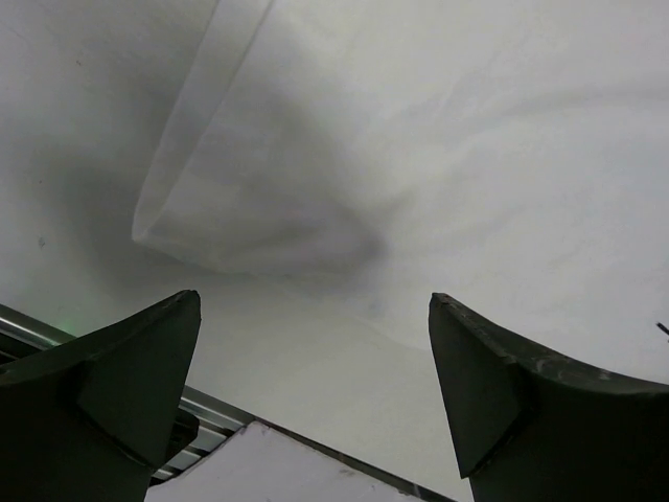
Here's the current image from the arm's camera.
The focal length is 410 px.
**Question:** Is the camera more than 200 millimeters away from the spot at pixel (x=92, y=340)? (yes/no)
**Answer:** no

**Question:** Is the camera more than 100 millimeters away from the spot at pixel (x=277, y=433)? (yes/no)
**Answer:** yes

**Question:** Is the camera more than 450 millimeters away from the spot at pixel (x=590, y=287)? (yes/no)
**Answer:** no

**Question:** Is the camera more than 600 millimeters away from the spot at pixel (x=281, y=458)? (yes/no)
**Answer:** no

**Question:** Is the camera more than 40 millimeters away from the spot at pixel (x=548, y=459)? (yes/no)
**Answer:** yes

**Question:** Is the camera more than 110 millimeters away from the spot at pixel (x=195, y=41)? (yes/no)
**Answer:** yes

